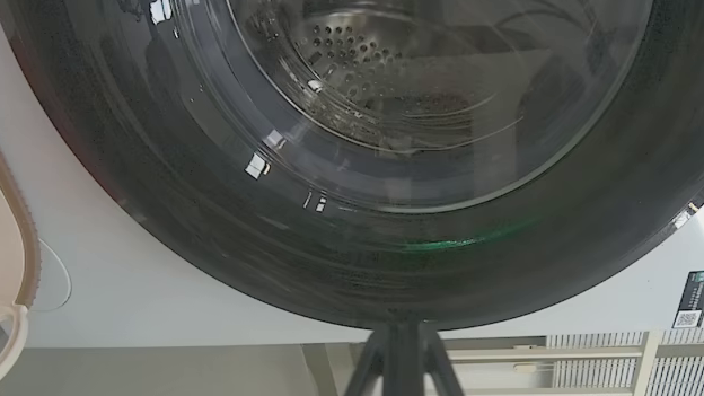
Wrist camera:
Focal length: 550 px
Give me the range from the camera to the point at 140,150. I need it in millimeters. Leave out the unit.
415
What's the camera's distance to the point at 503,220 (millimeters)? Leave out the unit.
419
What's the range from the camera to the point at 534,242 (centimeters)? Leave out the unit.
41.3
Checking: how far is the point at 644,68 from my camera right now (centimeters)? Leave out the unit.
36.1
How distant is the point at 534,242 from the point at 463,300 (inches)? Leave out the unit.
2.9
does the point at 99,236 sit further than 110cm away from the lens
No
